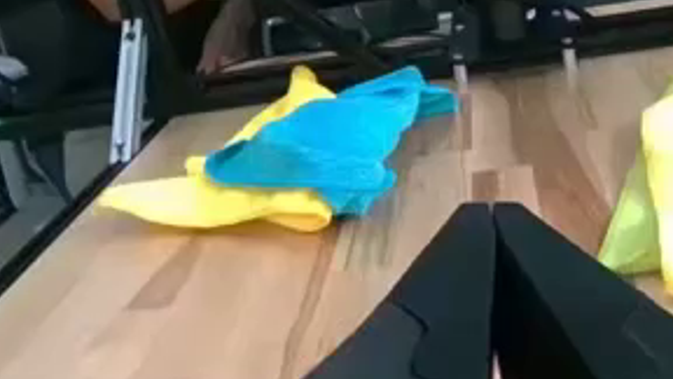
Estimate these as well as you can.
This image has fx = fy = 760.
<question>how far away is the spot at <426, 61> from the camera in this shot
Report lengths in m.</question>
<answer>0.739 meters from the camera.</answer>
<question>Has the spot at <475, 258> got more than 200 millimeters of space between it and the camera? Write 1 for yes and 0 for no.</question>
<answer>0</answer>
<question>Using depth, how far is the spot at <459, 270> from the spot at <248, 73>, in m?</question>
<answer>Close to 0.730 meters.</answer>
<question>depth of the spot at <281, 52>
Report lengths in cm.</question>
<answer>Estimated at 83.0 centimeters.</answer>
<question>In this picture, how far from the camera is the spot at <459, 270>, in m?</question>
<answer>0.082 meters, roughly.</answer>
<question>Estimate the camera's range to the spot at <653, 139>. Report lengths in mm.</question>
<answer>The camera is 479 millimeters from the spot at <653, 139>.</answer>
